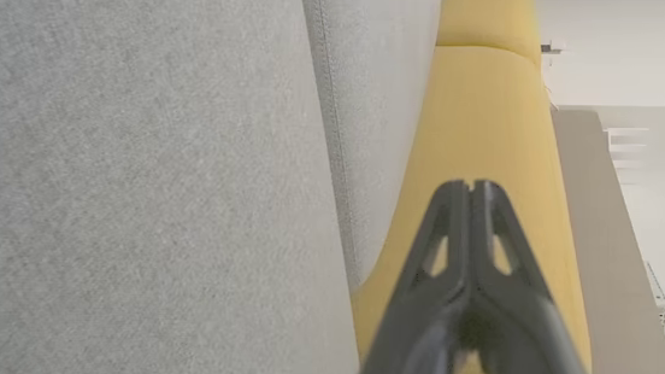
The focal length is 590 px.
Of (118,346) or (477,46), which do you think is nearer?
(118,346)

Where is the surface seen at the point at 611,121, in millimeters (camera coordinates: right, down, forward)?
(997, -234, 1973)

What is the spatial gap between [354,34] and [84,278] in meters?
0.506

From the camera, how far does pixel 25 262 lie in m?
0.188

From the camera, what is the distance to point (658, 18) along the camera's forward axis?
2.578 meters

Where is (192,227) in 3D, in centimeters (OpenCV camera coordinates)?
(-5.7, 1.7, 26.9)

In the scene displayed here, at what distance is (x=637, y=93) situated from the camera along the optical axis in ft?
6.598

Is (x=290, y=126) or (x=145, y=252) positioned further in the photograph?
(x=290, y=126)

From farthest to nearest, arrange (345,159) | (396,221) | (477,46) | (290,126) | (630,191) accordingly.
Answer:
(630,191), (477,46), (396,221), (345,159), (290,126)

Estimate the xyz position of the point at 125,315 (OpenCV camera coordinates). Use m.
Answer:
(-0.071, 0.045, 0.230)

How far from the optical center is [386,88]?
0.781 m

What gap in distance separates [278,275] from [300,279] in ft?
0.118

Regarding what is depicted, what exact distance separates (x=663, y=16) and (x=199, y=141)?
297.7 cm

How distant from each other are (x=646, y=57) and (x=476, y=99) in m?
1.313

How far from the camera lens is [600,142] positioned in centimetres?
176.6

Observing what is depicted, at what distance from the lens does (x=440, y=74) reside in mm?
1543

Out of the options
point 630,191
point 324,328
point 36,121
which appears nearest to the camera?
point 36,121

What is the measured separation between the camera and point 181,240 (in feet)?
0.855

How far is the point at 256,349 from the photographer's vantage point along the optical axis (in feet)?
1.088

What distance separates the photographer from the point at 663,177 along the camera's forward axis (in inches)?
79.09

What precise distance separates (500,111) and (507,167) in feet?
0.791

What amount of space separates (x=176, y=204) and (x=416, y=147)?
102.5 centimetres

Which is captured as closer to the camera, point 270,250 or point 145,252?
point 145,252
